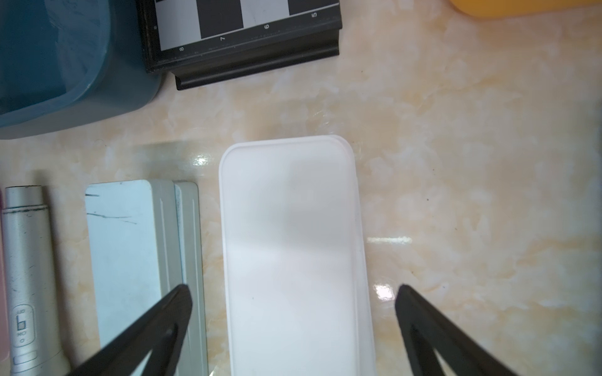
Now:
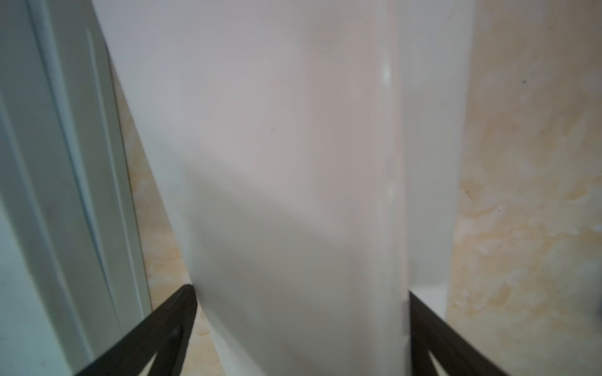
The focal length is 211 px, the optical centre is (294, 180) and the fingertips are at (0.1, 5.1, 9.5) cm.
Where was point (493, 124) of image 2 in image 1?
[415, 226]
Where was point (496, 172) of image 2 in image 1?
[430, 258]
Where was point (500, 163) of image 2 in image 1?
[430, 251]
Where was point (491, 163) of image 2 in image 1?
[423, 252]
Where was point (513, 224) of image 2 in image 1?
[461, 298]
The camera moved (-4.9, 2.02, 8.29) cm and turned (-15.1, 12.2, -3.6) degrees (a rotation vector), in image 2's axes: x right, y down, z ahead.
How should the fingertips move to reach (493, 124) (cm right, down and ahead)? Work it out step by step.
Match in image 1: (415, 226)
Lens distortion: small
Without the rotation = (415, 226) rotated by (15.1, -12.2, 3.6) degrees = (358, 173)
Disparity in x = 358 - 493 = -135 px
Pixels from centre = 358 - 294 = 64 px
Depth = (focal length × move right - pixels from centre × move ahead) / disparity = (211 × (-4.9) - 64 × 8.29) / (-135) = (-1033.9 - 530.56) / (-135) = -1564.46 / (-135) = 11.6 cm
Right of the camera ≈ 11.0 cm
Down from the camera ≈ -2.9 cm
Offset = (right, down, depth) - fingertips = (11.0, -2.9, 11.6) - (0.1, 5.1, 9.5) = (10.9, -8.0, 2.1) cm
Is that point where the fingertips would close? no
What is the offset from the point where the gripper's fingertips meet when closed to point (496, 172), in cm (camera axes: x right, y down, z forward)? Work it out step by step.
Match in image 1: (430, 258)
Lens distortion: small
Without the rotation = (430, 258) rotated by (15.1, -12.2, 3.6) degrees = (365, 200)
Disparity in x = 365 - 496 = -131 px
Pixels from centre = 365 - 294 = 71 px
Depth = (focal length × move right - pixels from centre × move ahead) / disparity = (211 × (-4.9) - 71 × 8.29) / (-131) = (-1033.9 - 588.59) / (-131) = -1622.49 / (-131) = 12.4 cm
Right of the camera = (x - centre x) × depth / focal length = (496 - 294) × 12.4 / 211 = 11.9 cm
Down from the camera = (y - centre y) × depth / focal length = (172 - 180) × 12.4 / 211 = -0.5 cm
Offset = (right, down, depth) - fingertips = (11.9, -0.5, 12.4) - (0.1, 5.1, 9.5) = (11.8, -5.6, 2.9) cm
Is that point where the fingertips would close? no
